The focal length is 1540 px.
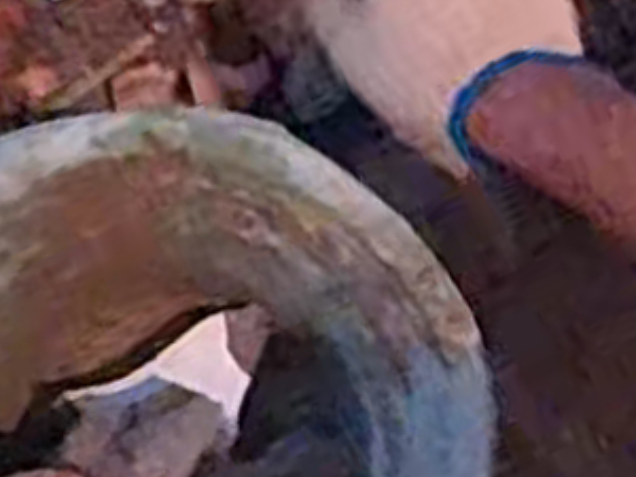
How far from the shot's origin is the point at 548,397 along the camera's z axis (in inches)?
31.88

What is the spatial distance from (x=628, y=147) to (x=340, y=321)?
0.642ft

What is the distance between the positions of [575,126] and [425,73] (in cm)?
6.5

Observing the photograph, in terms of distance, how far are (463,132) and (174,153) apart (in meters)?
0.127

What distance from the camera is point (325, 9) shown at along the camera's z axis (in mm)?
649

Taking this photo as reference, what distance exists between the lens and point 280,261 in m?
0.691

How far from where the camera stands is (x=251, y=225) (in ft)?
2.209

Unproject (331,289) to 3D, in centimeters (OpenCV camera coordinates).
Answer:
(0.6, 2.3, 69.3)

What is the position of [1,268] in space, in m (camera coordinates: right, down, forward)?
(-0.137, 0.013, 0.663)

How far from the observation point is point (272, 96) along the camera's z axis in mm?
801

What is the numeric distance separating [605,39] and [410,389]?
0.822 feet

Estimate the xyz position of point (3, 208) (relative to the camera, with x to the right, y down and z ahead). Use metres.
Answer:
(-0.130, -0.012, 0.632)

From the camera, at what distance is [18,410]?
767 mm

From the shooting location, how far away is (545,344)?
81.5cm

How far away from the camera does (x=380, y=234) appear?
2.081 ft

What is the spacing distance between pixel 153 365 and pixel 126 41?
173 millimetres

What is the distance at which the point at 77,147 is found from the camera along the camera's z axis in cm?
62.7
